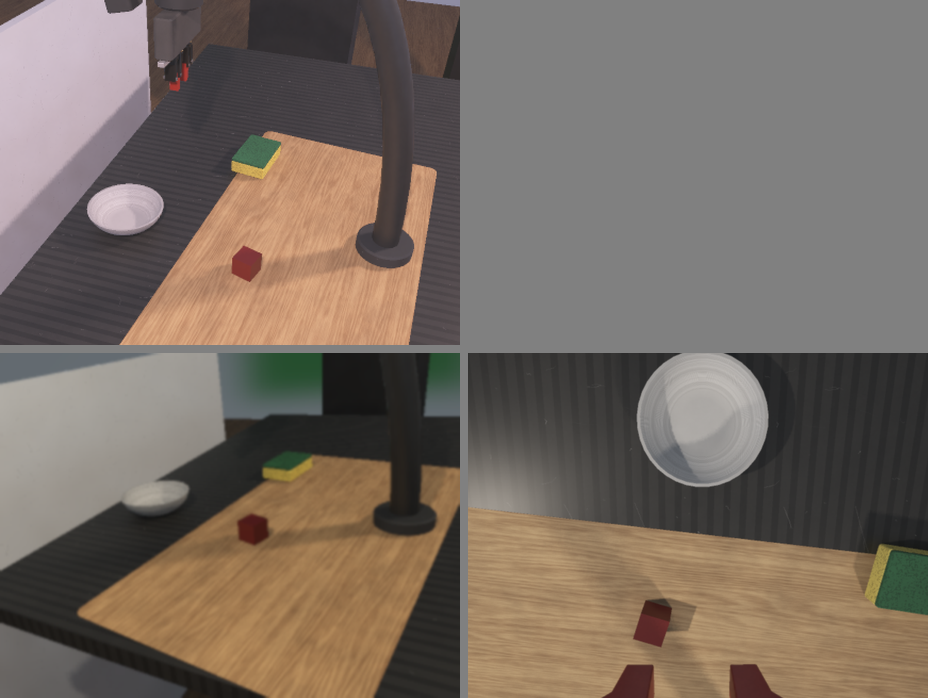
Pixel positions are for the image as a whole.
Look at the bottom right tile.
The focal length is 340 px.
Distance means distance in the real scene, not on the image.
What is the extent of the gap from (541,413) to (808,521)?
306 millimetres

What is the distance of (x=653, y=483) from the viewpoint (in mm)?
362

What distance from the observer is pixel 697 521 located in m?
0.371

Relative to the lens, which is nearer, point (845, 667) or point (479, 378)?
point (479, 378)

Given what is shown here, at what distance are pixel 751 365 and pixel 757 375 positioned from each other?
12 mm

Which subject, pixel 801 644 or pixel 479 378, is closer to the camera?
pixel 479 378

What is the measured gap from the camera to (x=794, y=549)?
37.8 cm

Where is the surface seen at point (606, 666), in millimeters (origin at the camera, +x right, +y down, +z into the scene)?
(-113, 174, 411)

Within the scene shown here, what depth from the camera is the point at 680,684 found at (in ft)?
1.367

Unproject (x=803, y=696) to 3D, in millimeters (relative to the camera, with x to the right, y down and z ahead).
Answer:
(132, 213, 420)

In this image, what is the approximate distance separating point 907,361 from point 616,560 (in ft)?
1.197

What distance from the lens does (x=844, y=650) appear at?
40.5 cm

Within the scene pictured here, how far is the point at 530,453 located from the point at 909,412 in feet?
1.298

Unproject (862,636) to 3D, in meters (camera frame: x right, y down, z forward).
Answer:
(0.196, 0.132, 0.401)

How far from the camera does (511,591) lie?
0.390m

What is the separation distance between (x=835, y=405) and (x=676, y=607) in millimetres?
278

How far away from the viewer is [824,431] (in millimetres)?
349

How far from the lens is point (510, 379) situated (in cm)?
33.9

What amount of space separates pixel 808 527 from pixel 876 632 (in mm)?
156

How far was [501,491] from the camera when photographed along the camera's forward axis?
1.194 ft
